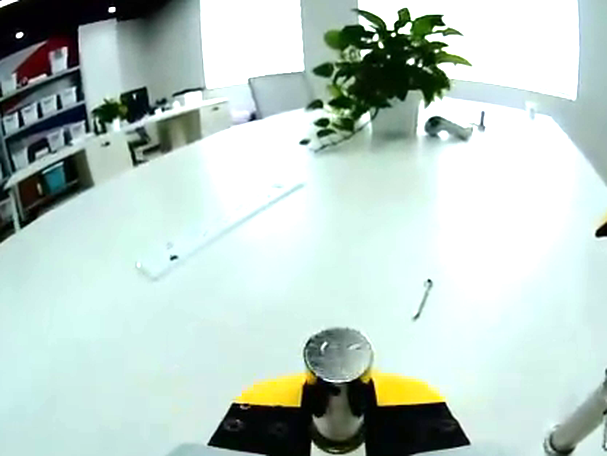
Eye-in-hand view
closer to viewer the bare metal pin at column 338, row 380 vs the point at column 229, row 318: The bare metal pin at column 338, row 380.
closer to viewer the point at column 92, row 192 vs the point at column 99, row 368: The point at column 99, row 368.
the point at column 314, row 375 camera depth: 78 millimetres.
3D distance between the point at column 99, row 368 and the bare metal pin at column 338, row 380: 252 millimetres.
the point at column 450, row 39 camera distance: 1850 millimetres.
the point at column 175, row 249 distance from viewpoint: 373 millimetres.
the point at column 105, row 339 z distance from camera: 241 millimetres.
